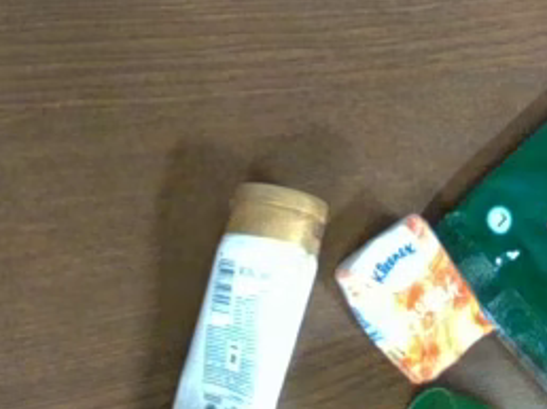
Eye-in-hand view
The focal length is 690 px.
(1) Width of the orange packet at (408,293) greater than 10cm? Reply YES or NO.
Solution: NO
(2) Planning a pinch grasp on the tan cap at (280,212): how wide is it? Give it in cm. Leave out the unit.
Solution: 2.4
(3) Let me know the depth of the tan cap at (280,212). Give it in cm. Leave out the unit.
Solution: 32.3
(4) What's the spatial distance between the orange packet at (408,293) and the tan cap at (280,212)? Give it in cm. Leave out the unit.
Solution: 8.1
